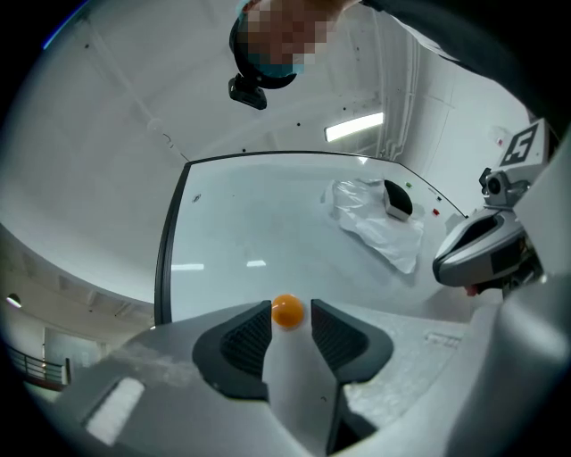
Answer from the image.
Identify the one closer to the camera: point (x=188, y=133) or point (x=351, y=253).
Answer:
That would be point (x=351, y=253).
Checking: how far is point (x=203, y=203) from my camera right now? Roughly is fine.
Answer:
Around 215 mm.
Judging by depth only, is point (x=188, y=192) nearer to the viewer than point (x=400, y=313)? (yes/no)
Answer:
no
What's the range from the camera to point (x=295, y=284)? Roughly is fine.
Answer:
I'd say 139 mm.
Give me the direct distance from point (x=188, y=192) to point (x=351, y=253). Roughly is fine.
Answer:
Close to 317 mm.
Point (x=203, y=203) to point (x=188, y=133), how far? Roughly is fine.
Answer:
The distance is about 2415 mm.
